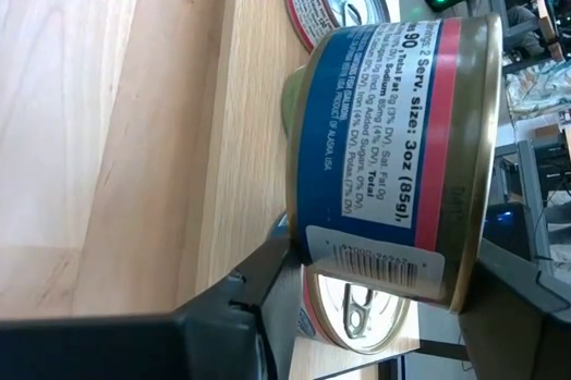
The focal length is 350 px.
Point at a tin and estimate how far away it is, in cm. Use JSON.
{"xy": [391, 113], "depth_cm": 7.6}
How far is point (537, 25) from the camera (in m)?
2.632
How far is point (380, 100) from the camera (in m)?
0.078
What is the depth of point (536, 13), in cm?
263.9
